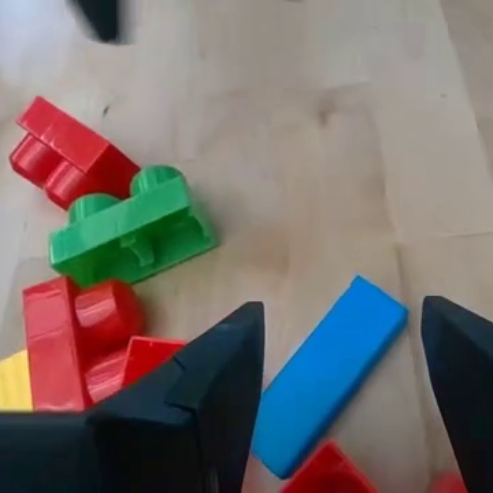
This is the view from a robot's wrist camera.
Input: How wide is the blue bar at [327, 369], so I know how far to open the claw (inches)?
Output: Approx. 1.0 inches.
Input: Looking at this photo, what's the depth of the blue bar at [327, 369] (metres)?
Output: Approx. 0.160 metres.
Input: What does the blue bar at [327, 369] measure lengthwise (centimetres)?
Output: Approx. 7.4 centimetres.
